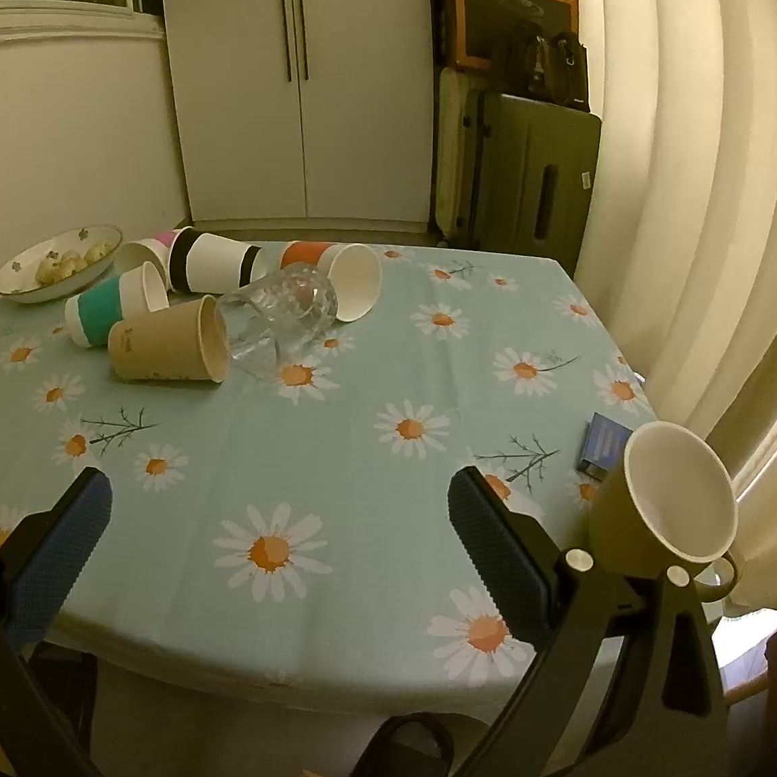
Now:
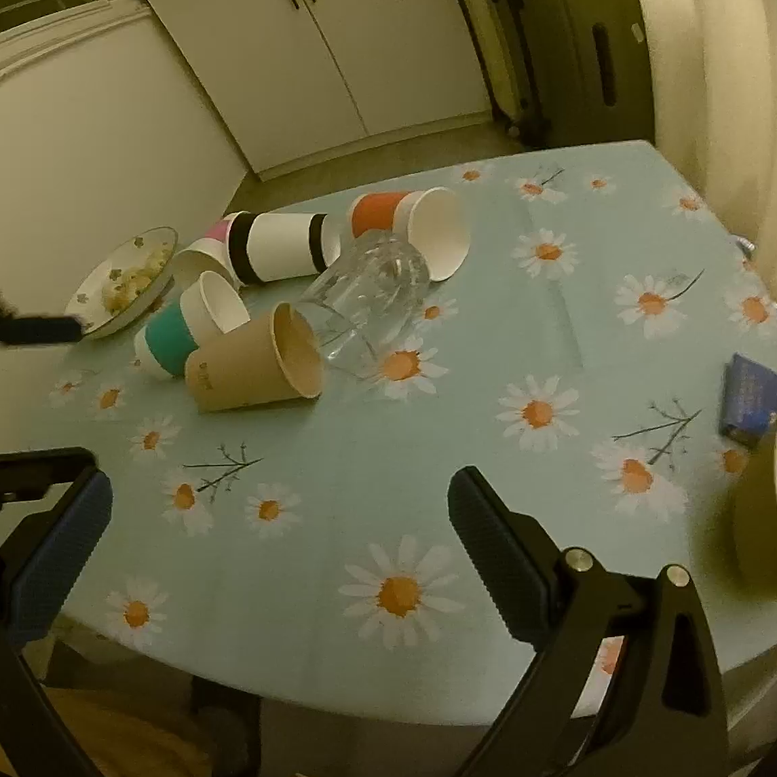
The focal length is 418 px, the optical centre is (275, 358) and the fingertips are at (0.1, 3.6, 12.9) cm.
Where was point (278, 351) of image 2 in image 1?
[200, 330]
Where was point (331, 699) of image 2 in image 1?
[195, 644]
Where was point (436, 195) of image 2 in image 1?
[359, 249]
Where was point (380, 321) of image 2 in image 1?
[285, 338]
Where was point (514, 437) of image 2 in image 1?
[387, 443]
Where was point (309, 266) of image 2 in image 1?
[235, 285]
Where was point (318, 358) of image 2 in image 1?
[225, 356]
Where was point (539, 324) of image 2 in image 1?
[423, 368]
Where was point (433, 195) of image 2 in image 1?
[358, 249]
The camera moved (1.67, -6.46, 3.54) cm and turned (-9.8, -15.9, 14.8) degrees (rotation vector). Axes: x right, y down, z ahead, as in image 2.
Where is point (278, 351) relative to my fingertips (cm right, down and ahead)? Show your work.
In image 1: (200, 330)
Lens distortion: small
With the camera's turn undone = (200, 330) rotated by (9.8, 15.9, -14.8) degrees = (301, 263)
Disparity in y = 263 - 351 = -88 px
Pixels from centre = 263 - 358 = -95 px
Depth = (focal length * move down - pixels from centre * move ahead) / disparity = (418 * (-6.46) - (-95) * 3.54) / (-88) = (-2700.28 - (-336.3)) / (-88) = -2363.98 / (-88) = 26.9 cm
Right of the camera = (x - centre x) * depth / focal length = (278 - 275) * 26.9 / 418 = 0.2 cm
Down from the camera = (y - centre y) * depth / focal length = (351 - 358) * 26.9 / 418 = -0.5 cm
From the fingertips = (right, down, depth) - fingertips = (0.2, -0.5, 26.9) - (0.1, 3.6, 12.9) = (0.1, -4.1, 14.0) cm
Between the fingers? no
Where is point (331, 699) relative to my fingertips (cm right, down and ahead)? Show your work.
In image 1: (195, 644)
Lens distortion: too large to triangulate
Depth ≈ 16.6 cm
Right of the camera ≈ 3.0 cm
Down from the camera ≈ 18.2 cm
From the fingertips = (right, down, depth) - fingertips = (3.0, 18.2, 16.6) - (0.1, 3.6, 12.9) = (2.9, 14.6, 3.7) cm
Between the fingers? no
